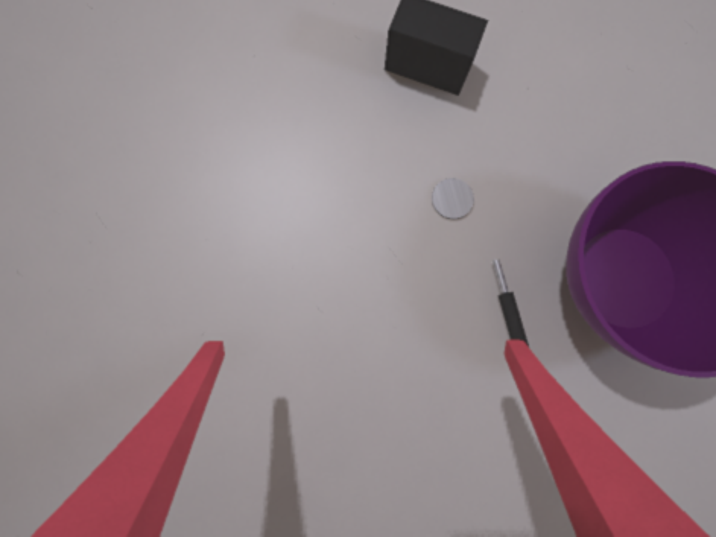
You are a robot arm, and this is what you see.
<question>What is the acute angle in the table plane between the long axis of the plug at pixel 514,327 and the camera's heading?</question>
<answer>around 14°</answer>
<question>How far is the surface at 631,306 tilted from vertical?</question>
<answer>around 90°</answer>
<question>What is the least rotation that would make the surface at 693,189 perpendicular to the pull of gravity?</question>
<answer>around 75°</answer>
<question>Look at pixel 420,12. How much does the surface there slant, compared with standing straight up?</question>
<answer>around 90°</answer>
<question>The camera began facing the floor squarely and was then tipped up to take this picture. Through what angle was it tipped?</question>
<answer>around 8°</answer>
